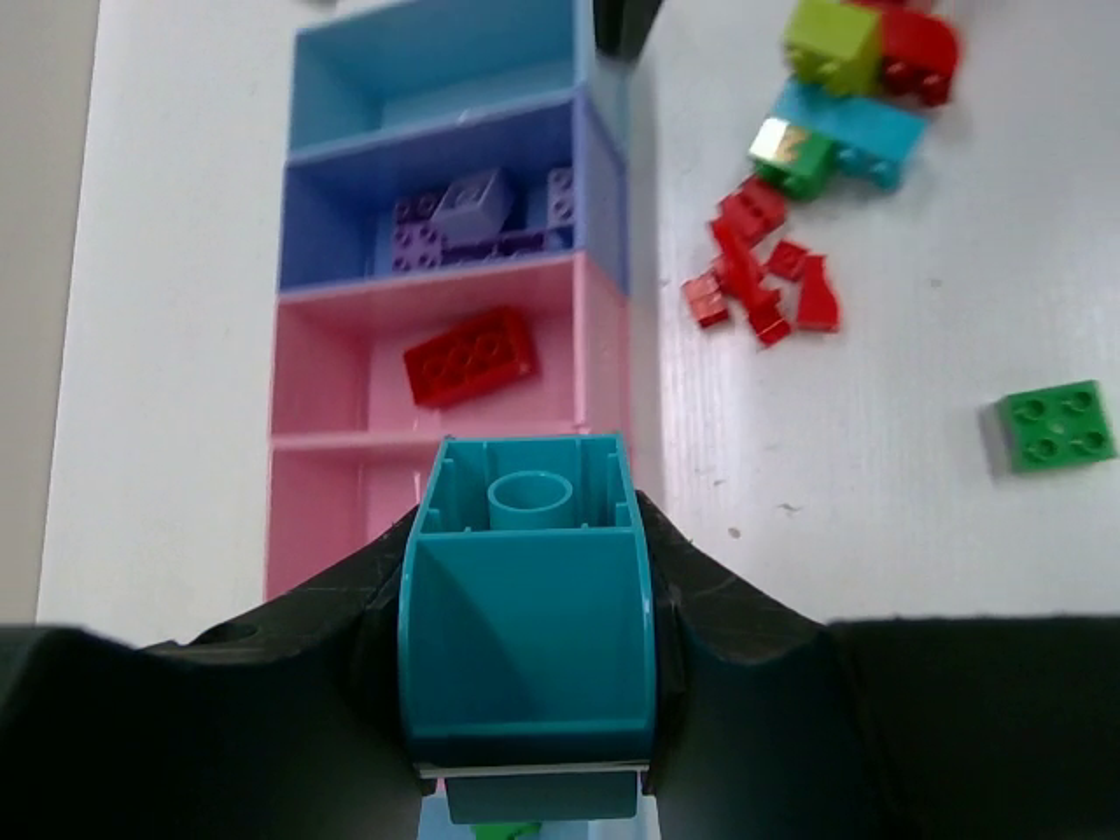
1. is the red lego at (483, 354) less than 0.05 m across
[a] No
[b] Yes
[b]
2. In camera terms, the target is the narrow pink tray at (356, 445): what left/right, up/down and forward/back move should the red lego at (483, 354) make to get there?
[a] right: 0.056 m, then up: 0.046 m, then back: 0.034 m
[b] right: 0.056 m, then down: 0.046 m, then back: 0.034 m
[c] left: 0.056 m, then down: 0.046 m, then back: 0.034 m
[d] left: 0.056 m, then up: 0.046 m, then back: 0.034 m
[c]
